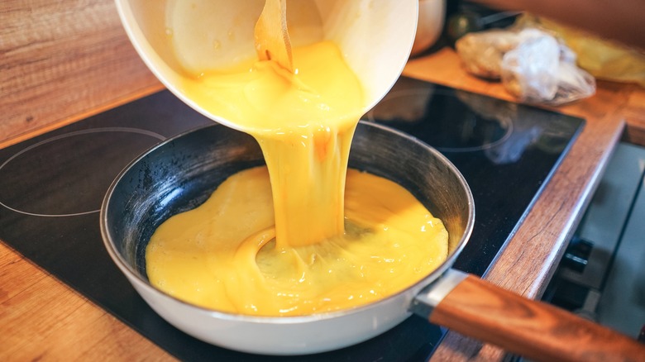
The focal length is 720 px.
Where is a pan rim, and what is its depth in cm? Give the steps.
Pixel: (284, 318)
Edge pixels: (106, 245), (466, 242)
Apparent size = √((466 - 106)² + (245 - 242)²) = 360 px
Real size ≈ 27.1 cm
Depth = focal length · real size / apparent size = 720 · 27.1 / 360 = 54.2 cm
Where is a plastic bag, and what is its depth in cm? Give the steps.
Pixel: (527, 64)
Edge pixels: (457, 41), (594, 89)
Apparent size = √((594 - 457)² + (89 - 41)²) = 145 px
Real size ≈ 19.8 cm
Depth = focal length · real size / apparent size = 720 · 19.8 / 145 = 98.3 cm
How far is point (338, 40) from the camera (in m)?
0.73
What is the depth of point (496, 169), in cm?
80.6
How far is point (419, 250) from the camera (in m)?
0.68
